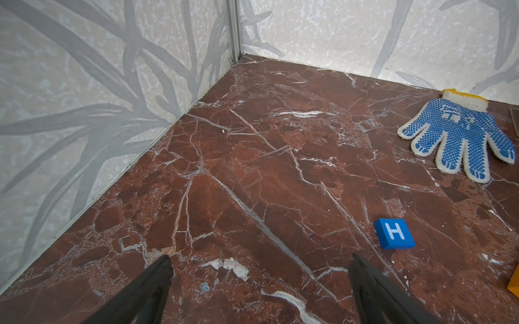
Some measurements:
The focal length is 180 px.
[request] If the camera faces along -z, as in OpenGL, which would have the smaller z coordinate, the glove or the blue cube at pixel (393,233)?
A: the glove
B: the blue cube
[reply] A
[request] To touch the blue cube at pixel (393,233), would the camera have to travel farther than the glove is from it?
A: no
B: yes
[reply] A
